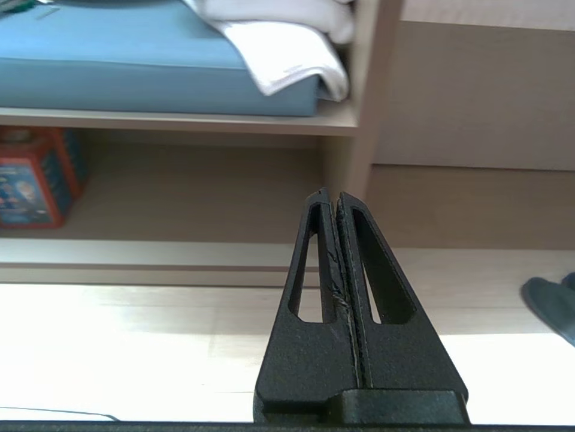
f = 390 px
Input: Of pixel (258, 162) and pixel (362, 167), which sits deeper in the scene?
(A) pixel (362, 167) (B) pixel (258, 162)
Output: B
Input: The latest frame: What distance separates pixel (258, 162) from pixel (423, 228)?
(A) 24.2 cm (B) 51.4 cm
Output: B
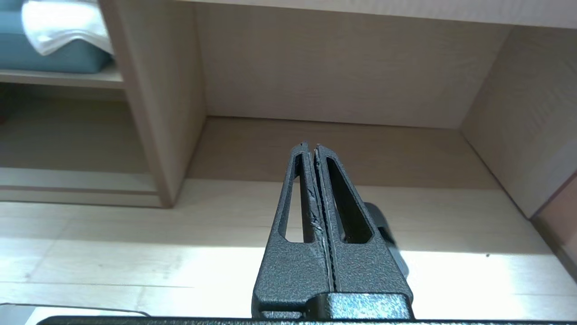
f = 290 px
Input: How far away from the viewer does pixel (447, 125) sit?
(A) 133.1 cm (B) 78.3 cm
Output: A
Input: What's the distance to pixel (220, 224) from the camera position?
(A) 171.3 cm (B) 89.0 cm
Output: B
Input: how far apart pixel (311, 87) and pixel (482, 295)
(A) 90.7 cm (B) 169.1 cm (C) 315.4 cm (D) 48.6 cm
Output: A
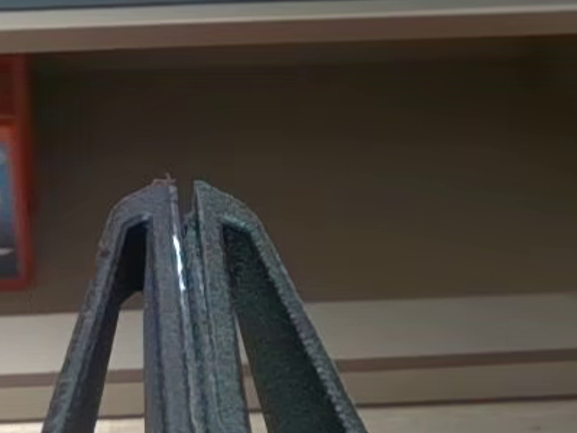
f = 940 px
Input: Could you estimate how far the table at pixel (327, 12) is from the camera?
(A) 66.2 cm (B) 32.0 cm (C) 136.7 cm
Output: A
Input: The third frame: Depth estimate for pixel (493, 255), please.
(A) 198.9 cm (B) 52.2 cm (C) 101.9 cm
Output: C
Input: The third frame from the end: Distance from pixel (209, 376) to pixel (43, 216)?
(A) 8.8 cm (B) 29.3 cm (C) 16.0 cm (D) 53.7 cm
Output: D
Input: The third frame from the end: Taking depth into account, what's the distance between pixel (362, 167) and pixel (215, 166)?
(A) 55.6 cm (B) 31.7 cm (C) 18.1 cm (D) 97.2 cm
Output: A
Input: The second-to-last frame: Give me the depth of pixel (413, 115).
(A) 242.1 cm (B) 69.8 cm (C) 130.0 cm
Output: C
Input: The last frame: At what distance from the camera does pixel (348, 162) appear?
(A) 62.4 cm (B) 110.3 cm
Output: B
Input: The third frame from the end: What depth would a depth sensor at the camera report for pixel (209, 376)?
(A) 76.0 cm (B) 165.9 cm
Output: A
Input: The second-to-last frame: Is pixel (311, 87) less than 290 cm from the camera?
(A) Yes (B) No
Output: A
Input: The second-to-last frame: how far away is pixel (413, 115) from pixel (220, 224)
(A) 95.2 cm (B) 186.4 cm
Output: A
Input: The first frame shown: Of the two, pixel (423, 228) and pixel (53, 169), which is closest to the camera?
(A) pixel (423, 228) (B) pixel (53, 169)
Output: B
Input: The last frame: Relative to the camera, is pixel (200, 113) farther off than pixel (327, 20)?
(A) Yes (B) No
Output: A
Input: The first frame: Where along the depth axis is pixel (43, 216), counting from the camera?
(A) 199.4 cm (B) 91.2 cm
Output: B
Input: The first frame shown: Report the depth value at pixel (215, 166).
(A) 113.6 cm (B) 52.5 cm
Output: A
